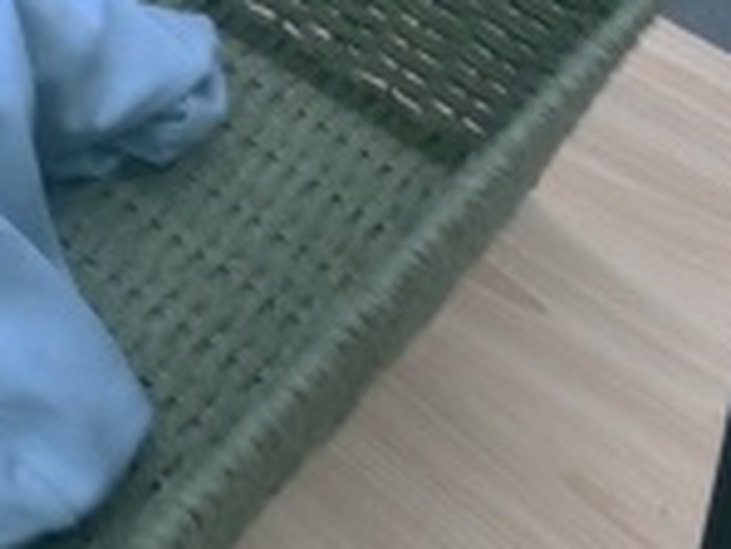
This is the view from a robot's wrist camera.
Measured from the camera, point column 272, row 66 is 41 cm away.
In the real scene, point column 488, row 335 and point column 174, row 159 are separated by 12 cm, point to point.
Of point column 208, row 90 and point column 664, row 267, the one sitting further away is point column 664, row 267.
The camera depth at point column 306, row 227 is 37 cm.
The segment joining point column 22, row 237 and point column 306, row 227 has a length of 12 cm.
Between point column 174, row 159 and point column 22, row 237, the one more in the foreground is point column 22, row 237.
The range from the camera to point column 488, row 335 is 37 cm.
